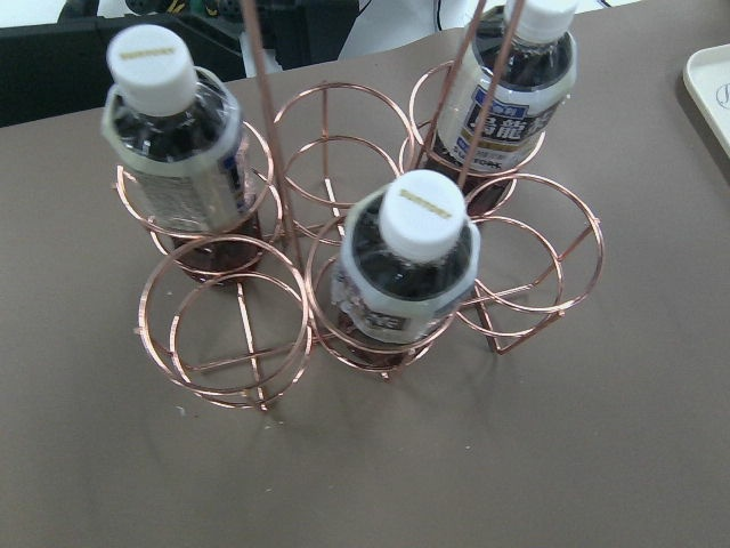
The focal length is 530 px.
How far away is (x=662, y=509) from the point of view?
36.8 centimetres

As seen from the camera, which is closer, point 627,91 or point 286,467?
point 286,467

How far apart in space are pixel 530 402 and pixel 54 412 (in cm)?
33.5

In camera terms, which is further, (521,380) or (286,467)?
(521,380)

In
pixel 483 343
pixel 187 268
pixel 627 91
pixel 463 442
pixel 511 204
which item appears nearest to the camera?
pixel 187 268

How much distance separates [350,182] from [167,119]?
228 millimetres

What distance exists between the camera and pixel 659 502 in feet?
1.213

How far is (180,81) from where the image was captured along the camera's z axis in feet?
0.693

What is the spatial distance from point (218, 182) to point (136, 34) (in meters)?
0.070

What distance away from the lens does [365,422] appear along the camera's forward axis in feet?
1.230

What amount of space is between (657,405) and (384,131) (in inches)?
12.01

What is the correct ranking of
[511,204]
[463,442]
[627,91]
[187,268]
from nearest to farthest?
[187,268] → [463,442] → [511,204] → [627,91]

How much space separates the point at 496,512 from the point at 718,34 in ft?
1.669

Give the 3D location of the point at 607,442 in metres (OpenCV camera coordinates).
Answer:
(0.174, 0.119, 0.382)

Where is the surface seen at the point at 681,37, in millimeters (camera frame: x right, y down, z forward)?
(312, -237, 522)

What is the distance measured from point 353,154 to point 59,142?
24.0cm

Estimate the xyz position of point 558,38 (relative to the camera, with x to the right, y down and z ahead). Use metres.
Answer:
(0.092, -0.114, 0.254)

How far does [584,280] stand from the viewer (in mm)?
424

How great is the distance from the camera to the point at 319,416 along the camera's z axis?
37.4cm

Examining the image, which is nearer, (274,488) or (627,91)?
(274,488)

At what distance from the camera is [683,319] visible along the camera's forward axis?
0.418 metres

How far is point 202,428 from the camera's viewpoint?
0.366m

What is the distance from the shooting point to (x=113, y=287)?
39.6 cm
